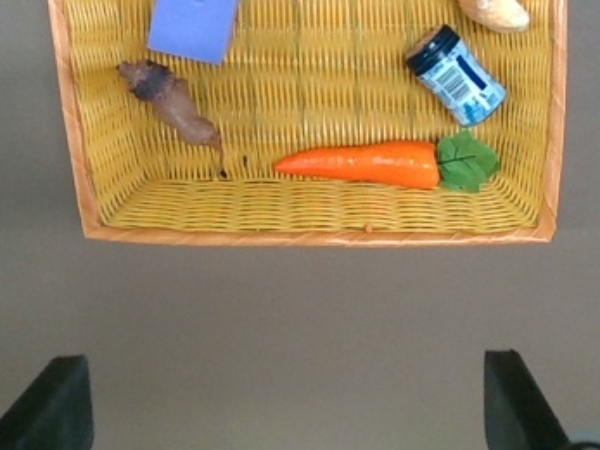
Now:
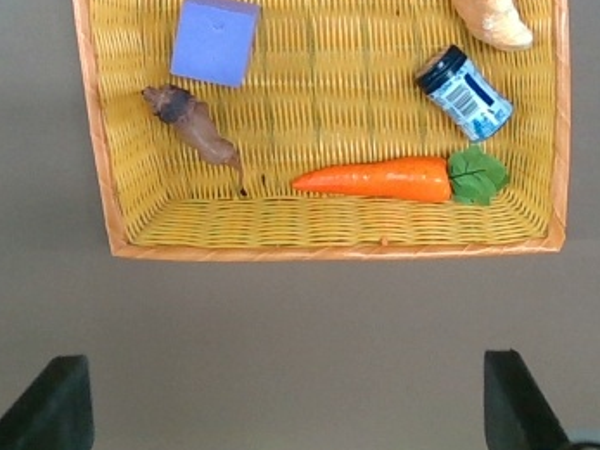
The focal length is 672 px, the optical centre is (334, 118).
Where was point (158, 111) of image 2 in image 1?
[134, 88]
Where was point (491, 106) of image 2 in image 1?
[484, 90]
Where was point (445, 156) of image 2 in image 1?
[434, 141]
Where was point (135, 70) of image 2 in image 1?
[111, 43]
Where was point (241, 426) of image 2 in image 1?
[218, 412]
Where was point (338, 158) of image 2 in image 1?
[322, 140]
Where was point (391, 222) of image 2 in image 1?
[376, 208]
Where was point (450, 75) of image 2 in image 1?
[441, 56]
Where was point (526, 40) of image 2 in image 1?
[522, 22]
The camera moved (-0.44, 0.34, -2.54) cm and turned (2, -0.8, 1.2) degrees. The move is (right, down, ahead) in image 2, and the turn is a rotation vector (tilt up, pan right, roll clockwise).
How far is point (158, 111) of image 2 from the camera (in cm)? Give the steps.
Same point in image 1: (134, 88)
Lens distortion: small
Corrected for the turn = (134, 88) rotated by (-2, 0.8, -1.2) degrees = (144, 116)
Disparity in x = 144 − 158 = -14 px
Pixels from centre = 144 − 334 = -190 px
Depth = (focal length × move right − pixels from centre × move ahead) ÷ disparity = (672 × (-0.44) − (-190) × (-2.54)) ÷ (-14) = (-295.68 − 482.6) ÷ (-14) = -778.28 ÷ (-14) = 55.6 cm
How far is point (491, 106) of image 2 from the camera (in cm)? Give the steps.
Same point in image 1: (484, 90)
Lens distortion: small
Corrected for the turn = (484, 90) rotated by (-2, 0.8, -1.2) degrees = (493, 110)
Disparity in y = 110 − 106 = 4 px, too small to triangulate
Depth by eye ≈ 56.4 cm
